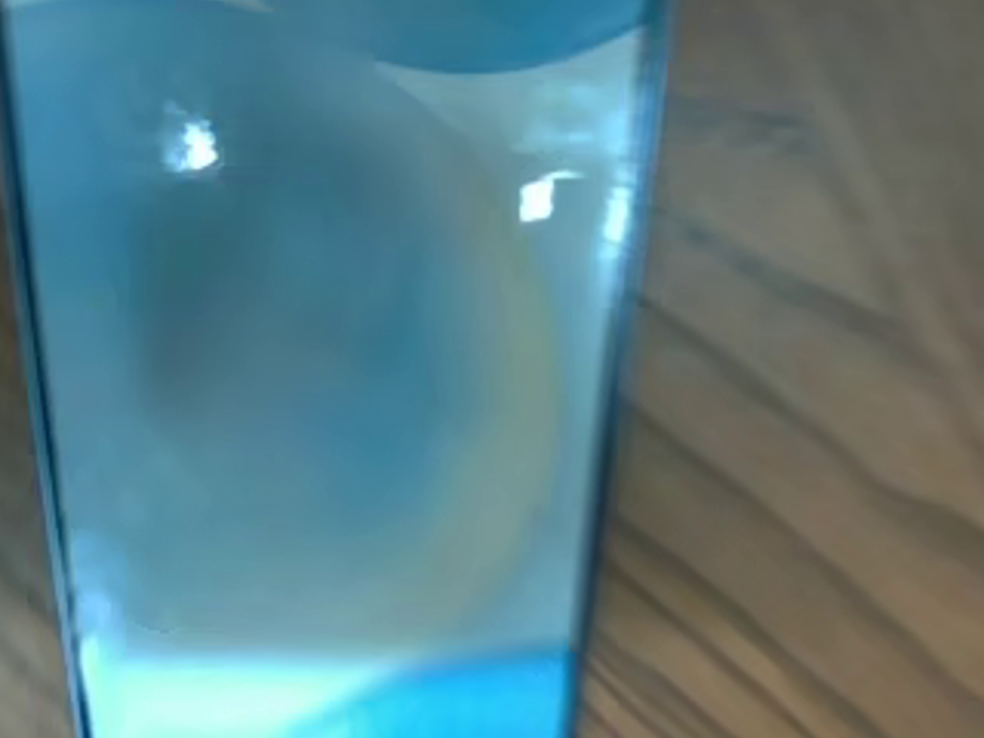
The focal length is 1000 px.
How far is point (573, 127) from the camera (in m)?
0.116
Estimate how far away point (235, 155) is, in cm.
11.3
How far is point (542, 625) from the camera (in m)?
0.145
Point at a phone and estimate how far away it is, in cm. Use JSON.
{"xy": [330, 103], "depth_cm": 11.2}
